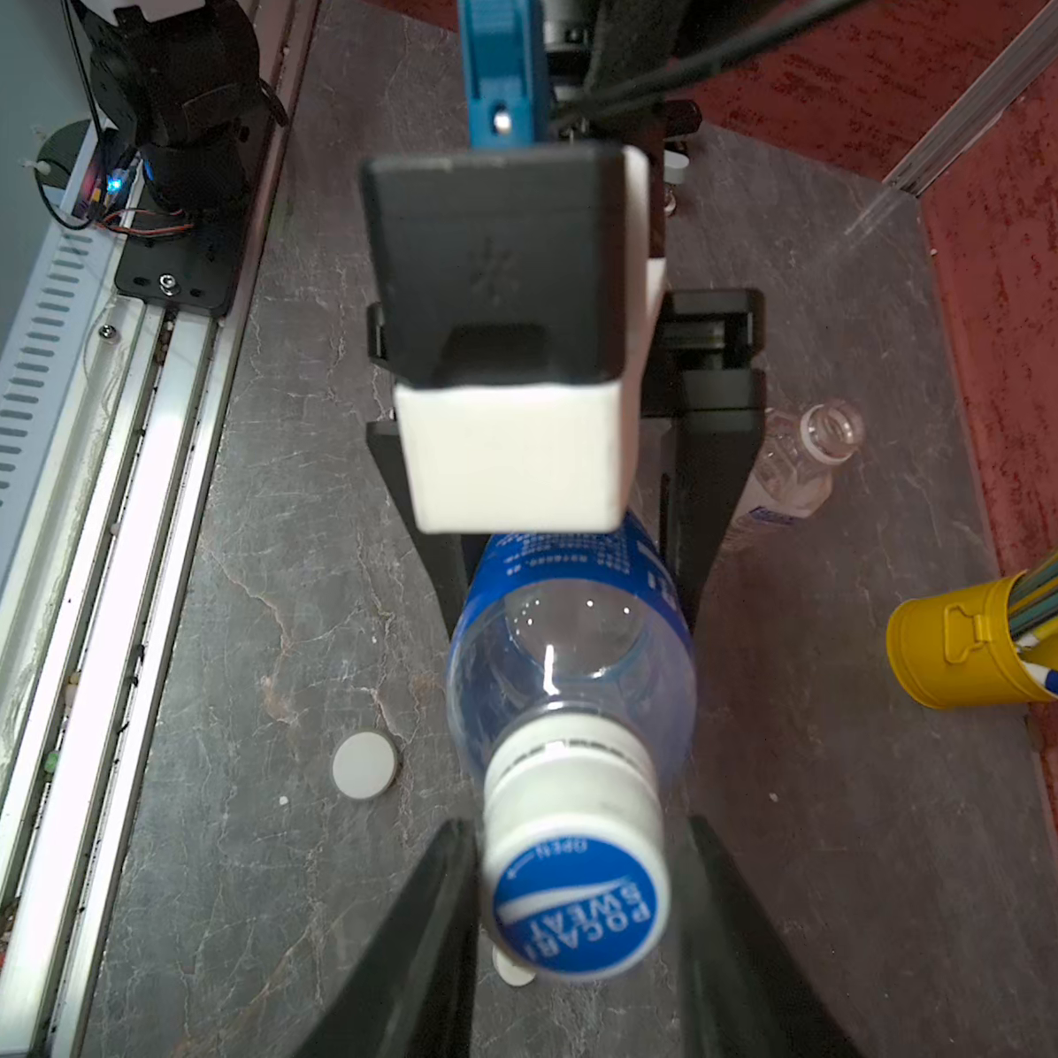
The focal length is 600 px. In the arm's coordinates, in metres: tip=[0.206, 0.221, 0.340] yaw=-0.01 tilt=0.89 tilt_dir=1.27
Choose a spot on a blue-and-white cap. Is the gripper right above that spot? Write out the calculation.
Blue-and-white cap: pixel (576, 908)
Spot straight below the gripper: (574, 856)
Error right in the picture ≈ -0.003 m
Error up in the picture ≈ -0.005 m
Picture right, in the arm's axes = (cos(yaw), sin(yaw)) = (cos(-0.01), sin(-0.01)) = (1.000, -0.010)
Picture up, in the arm's axes = (-sin(yaw), cos(yaw)) = (0.010, 1.000)
Move = error right × picture right + error up × picture up = -0.003 × (1.000, -0.010) + (-0.005) × (0.010, 1.000) = (-0.003, -0.005) m
Target = tip + move = (0.206, 0.221) + (-0.003, -0.005) = (0.203, 0.216) m
Length of the move = √((-0.003)² + (-0.005)²) = 0.006 m
Lined up (within 0.02 m)? 0.006 < 0.02, so yes
